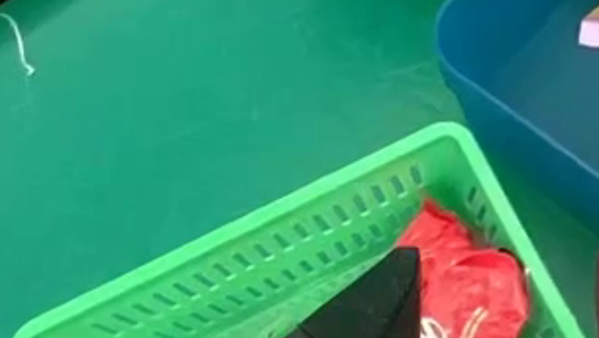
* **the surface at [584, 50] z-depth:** 0.247 meters
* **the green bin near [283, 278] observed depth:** 0.232 meters
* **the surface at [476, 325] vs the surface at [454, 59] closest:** the surface at [476, 325]
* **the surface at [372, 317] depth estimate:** 0.076 meters
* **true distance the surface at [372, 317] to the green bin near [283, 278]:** 0.157 meters
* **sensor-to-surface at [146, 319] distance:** 0.223 meters
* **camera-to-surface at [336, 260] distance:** 0.235 meters
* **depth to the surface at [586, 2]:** 0.251 meters
